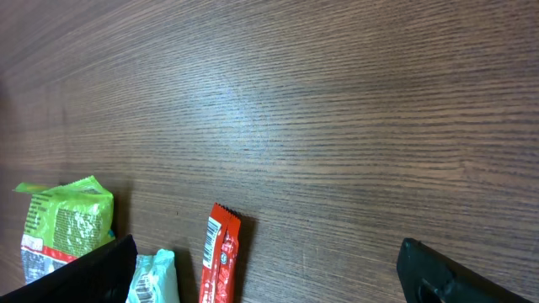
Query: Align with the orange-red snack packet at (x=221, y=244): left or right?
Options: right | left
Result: left
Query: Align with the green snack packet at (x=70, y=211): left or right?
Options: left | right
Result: left
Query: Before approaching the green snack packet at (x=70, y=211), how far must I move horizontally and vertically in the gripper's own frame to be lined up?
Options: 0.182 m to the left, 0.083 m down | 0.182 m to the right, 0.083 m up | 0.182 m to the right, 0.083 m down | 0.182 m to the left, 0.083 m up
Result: 0.182 m to the left, 0.083 m down
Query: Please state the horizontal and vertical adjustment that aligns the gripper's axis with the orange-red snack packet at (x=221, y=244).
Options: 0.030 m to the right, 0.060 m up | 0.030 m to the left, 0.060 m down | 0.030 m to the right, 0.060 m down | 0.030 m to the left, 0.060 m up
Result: 0.030 m to the left, 0.060 m down
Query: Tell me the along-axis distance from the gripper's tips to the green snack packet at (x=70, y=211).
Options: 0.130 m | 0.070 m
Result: 0.130 m
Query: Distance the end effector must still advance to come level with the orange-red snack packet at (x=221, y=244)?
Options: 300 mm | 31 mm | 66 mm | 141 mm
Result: 66 mm
